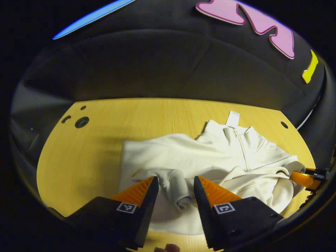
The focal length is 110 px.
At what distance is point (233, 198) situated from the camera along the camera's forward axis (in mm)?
67

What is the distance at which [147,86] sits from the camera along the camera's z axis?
32.1cm

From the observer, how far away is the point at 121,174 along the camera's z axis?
181mm

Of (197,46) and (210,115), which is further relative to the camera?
(210,115)

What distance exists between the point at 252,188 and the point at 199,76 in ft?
1.097

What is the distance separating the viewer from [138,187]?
0.101m

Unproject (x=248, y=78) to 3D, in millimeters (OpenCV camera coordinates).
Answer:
(256, -179, 260)

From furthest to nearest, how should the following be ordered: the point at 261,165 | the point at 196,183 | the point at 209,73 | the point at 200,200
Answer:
the point at 209,73
the point at 261,165
the point at 196,183
the point at 200,200

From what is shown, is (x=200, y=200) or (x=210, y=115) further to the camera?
(x=210, y=115)

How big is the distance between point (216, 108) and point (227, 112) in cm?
4.3

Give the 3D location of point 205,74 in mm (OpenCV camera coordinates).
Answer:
(104, -169, 281)

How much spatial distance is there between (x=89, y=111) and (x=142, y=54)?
0.270 meters

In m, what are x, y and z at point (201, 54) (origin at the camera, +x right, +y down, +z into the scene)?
(0.080, -0.209, 0.220)

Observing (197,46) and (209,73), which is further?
(209,73)

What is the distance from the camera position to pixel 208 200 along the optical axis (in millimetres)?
74

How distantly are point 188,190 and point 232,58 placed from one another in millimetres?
356

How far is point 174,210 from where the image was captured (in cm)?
12.8

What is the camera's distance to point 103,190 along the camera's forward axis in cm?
15.7

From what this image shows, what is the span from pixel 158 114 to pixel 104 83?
8.27 inches

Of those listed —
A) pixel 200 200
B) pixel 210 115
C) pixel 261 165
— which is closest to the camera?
pixel 200 200

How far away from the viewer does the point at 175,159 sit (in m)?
0.214

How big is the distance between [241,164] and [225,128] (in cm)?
12.0

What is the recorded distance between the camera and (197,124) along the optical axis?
0.298 m
